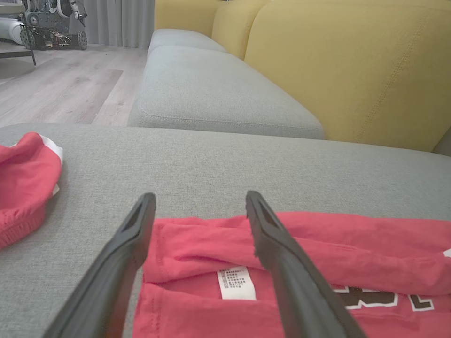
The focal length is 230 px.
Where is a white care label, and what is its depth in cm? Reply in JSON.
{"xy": [237, 289], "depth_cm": 17.6}
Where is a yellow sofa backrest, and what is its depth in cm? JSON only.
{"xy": [379, 61], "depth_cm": 54.6}
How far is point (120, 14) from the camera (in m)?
3.036
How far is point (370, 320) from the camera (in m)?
0.170
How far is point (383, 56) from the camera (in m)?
0.538
